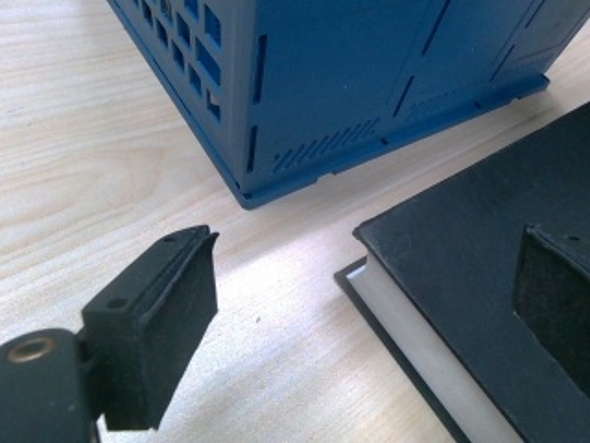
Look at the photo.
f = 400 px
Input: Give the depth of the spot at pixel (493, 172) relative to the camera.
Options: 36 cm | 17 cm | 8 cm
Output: 17 cm
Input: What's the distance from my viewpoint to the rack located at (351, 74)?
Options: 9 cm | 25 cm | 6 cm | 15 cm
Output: 15 cm
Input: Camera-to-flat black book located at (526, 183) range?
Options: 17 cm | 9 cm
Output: 17 cm
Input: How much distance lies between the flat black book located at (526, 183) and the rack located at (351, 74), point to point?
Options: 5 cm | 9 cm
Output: 9 cm
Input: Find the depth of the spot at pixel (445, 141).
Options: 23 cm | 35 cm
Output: 23 cm
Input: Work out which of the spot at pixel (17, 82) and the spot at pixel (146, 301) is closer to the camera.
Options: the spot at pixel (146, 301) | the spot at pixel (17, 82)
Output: the spot at pixel (146, 301)
